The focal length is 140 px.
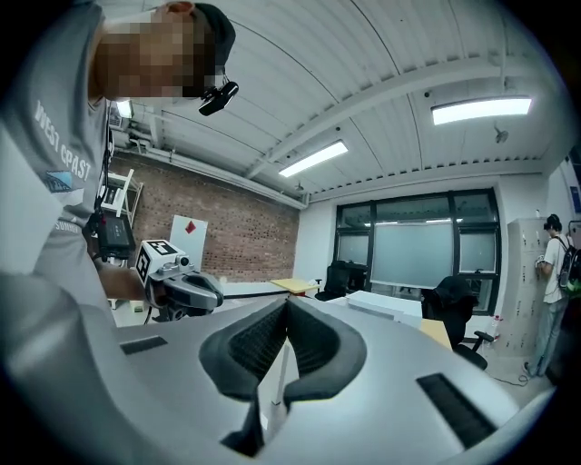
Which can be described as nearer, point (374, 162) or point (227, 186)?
point (374, 162)

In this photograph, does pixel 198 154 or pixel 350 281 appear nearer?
pixel 198 154

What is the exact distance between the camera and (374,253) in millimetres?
2771

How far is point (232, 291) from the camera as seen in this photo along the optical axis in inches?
110.36

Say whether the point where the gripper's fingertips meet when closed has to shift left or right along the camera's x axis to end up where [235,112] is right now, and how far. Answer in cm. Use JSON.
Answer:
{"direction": "left", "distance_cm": 70.9}

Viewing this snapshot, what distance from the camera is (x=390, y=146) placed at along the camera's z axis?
1.605 m

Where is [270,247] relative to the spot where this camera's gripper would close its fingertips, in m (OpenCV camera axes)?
(-0.531, 0.321, 3.435)

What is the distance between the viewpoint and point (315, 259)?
3.569 metres

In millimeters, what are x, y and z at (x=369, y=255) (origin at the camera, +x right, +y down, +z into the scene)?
(1744, 503, 2812)

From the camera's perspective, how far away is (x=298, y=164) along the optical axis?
1.928 m

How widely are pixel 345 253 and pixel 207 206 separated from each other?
10.958 ft

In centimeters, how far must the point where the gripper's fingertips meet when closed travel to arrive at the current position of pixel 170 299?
23.4

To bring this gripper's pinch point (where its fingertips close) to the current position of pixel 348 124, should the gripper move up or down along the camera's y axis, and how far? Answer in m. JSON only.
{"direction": "up", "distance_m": 1.456}

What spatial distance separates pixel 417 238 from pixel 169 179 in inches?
193.69

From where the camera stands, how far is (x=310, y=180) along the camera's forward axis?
3051 millimetres

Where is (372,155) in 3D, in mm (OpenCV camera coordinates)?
(1353, -1280, 1907)

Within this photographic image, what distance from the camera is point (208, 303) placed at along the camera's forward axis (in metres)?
0.191

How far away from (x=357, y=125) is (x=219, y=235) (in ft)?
10.016

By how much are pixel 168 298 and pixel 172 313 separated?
0.040m

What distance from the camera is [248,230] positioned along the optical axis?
3145 mm

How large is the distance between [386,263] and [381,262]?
0.100 meters

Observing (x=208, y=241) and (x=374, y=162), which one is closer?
(x=374, y=162)

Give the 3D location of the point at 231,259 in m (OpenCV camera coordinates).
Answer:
(-1.311, 0.575, 2.861)

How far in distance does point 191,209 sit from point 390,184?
12.995 feet

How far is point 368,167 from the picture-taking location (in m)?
2.240
